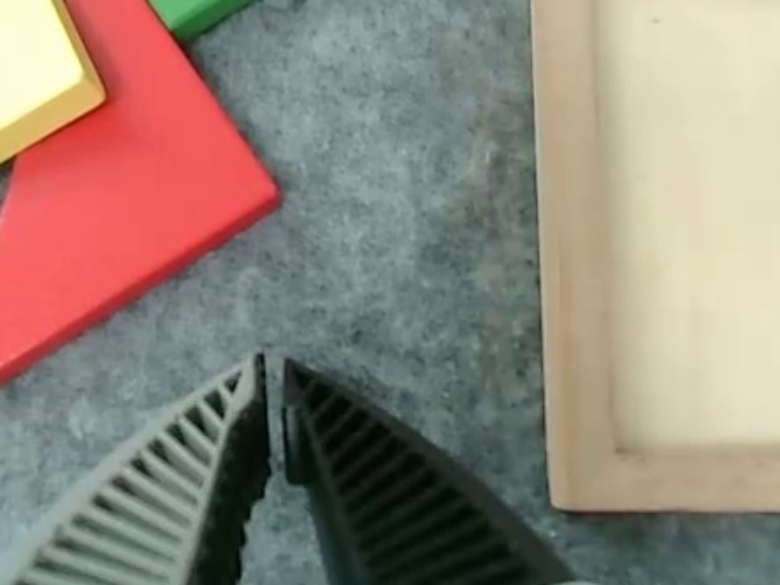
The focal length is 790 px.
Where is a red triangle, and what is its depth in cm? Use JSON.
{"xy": [153, 180], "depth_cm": 14.7}
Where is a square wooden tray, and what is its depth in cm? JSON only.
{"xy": [724, 48], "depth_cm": 16.8}
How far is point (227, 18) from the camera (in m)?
0.163
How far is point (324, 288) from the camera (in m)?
0.153
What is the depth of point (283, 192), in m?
0.156
